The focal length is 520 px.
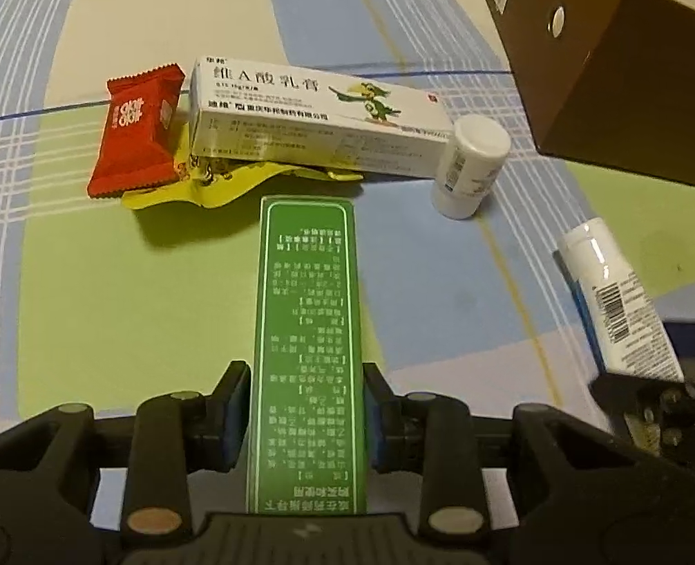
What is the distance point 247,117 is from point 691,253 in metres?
0.27

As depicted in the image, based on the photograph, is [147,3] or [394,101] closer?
[394,101]

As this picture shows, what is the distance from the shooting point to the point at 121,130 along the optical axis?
8.62 inches

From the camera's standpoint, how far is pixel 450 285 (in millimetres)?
229

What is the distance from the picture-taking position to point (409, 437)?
0.10 meters

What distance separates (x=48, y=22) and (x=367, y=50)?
0.726ft

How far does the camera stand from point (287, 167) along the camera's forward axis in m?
0.22

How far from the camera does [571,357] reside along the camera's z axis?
0.721 ft

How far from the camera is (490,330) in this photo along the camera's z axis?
22.1cm

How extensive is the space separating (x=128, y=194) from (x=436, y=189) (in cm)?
14.1

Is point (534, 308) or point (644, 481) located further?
point (534, 308)

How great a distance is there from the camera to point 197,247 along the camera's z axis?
0.22m

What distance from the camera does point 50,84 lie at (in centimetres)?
25.1

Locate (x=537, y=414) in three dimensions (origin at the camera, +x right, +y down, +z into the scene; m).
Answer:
(0.038, 0.027, 0.097)

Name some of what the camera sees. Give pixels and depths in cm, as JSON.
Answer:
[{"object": "green box", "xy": [311, 355], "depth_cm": 13.7}, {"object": "counter", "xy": [45, 292], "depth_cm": 19.4}]

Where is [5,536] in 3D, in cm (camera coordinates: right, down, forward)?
(-4.3, 3.4, 4.9)

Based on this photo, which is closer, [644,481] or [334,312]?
[644,481]
